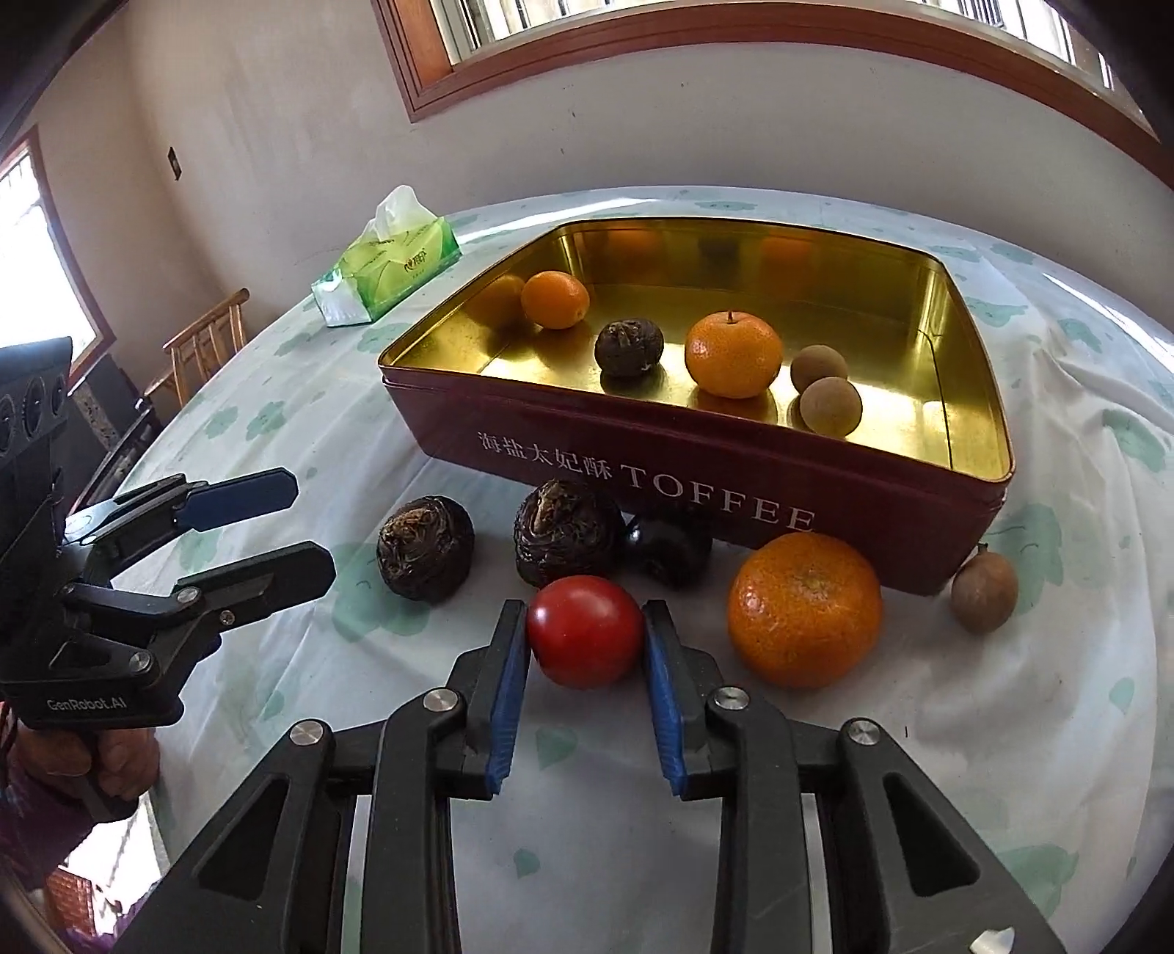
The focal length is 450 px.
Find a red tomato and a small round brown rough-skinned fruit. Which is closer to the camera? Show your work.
Red tomato: at (585, 627), depth ≈ 10.4 cm
Small round brown rough-skinned fruit: at (829, 405), depth ≈ 14.9 cm
Comparison: 10.4 < 14.9
Closer: red tomato
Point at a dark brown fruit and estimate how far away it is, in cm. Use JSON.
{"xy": [425, 541], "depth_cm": 14.2}
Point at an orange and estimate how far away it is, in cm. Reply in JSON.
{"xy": [805, 610], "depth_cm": 9.2}
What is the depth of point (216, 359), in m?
0.925
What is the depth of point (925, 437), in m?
0.149
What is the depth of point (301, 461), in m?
0.232
